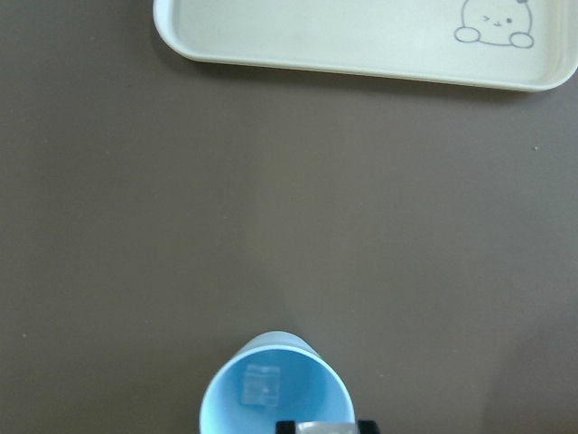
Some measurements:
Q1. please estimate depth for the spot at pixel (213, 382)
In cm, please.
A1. 21.3

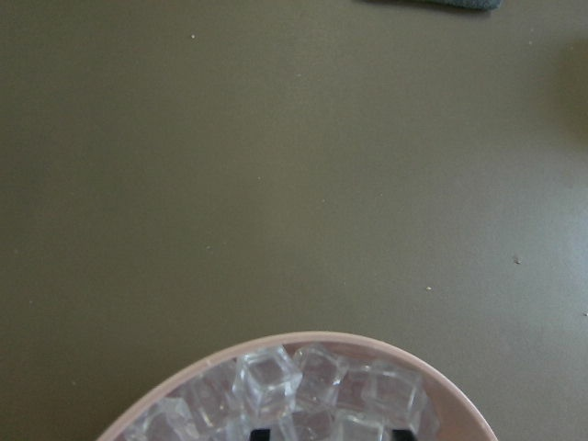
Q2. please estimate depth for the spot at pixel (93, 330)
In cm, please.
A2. 22.9

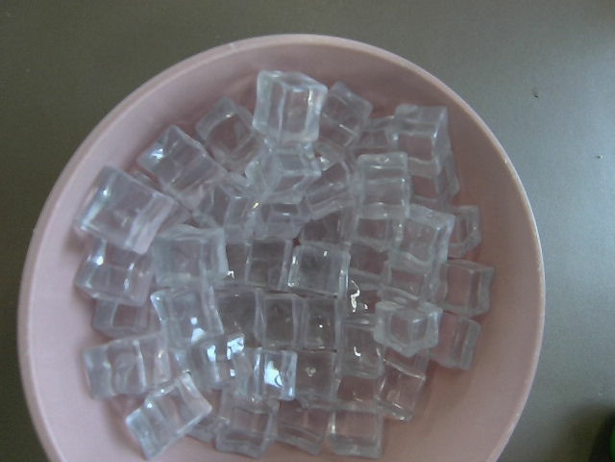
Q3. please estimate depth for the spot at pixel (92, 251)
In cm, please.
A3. 16.1

